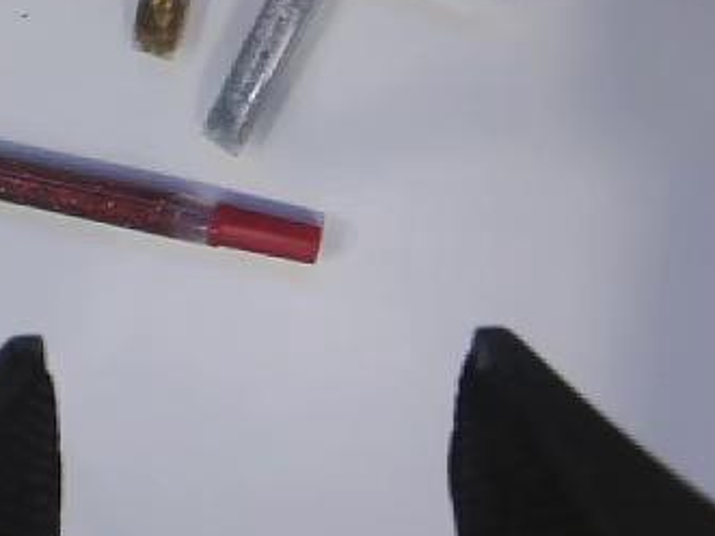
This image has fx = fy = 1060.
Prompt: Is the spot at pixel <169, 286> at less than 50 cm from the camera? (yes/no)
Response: Yes.

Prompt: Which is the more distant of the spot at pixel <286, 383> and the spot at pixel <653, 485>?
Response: spot at pixel <286, 383>

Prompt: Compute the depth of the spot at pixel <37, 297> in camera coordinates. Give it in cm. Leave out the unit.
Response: 33.6

